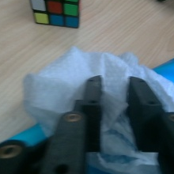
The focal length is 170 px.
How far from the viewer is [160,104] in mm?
74

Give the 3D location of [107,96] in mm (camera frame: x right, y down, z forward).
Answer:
(12, 6, 99)

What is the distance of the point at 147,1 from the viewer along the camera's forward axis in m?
0.269

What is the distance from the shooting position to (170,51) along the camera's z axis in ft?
0.739

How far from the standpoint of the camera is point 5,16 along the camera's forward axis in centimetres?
22.3

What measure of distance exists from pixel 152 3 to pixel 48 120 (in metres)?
0.257

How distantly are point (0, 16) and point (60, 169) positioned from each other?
229mm

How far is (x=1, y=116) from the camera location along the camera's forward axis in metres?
0.166

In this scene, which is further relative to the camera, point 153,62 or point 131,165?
point 153,62

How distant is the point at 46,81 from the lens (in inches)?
4.30

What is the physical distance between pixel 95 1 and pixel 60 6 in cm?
8.0

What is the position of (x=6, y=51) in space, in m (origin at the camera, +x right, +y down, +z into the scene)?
(-0.090, -0.040, 0.199)

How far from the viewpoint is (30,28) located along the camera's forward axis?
21.8 cm

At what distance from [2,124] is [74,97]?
9.4cm

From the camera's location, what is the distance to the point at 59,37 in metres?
0.216

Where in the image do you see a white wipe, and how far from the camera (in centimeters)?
(62,81), 11.1 centimeters

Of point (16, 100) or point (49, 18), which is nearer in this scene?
point (16, 100)

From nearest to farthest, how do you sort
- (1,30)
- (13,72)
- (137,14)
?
(13,72) → (1,30) → (137,14)
